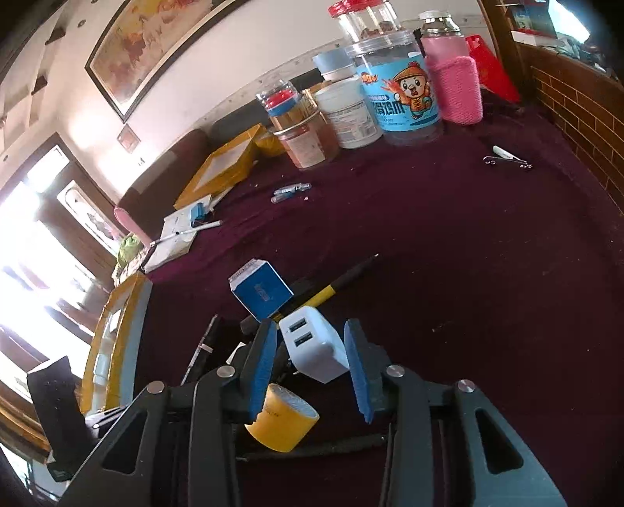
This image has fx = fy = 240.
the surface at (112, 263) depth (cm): 237.9
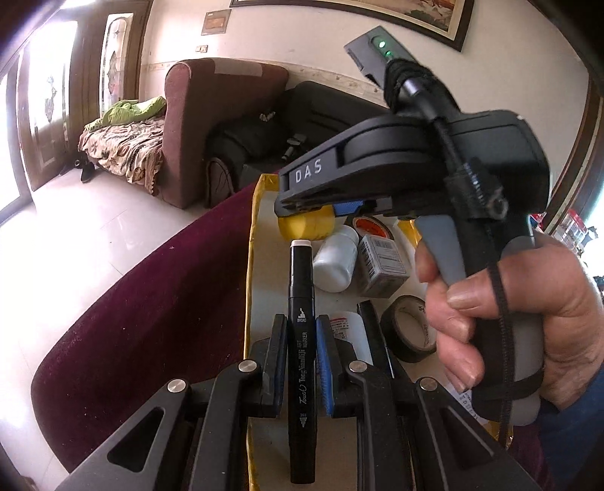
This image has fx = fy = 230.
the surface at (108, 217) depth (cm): 112.7
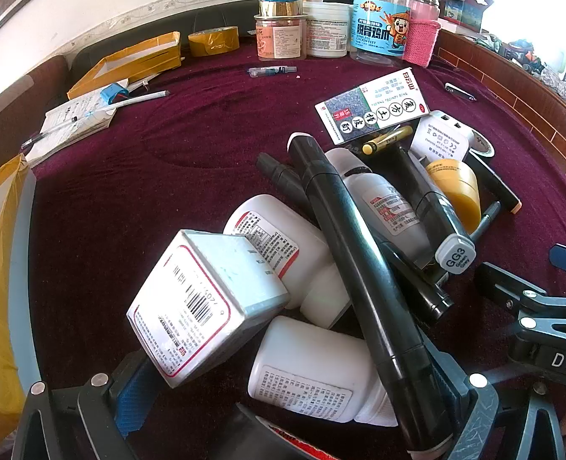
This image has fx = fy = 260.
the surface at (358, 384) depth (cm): 7.1
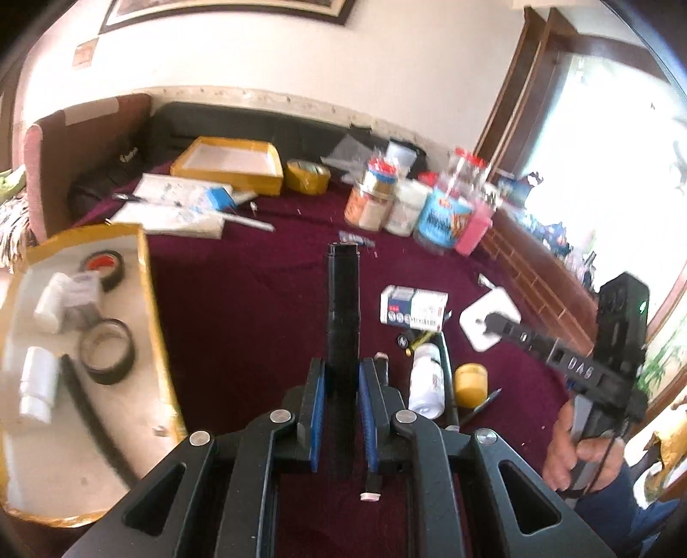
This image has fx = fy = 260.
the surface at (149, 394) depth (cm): 15.9
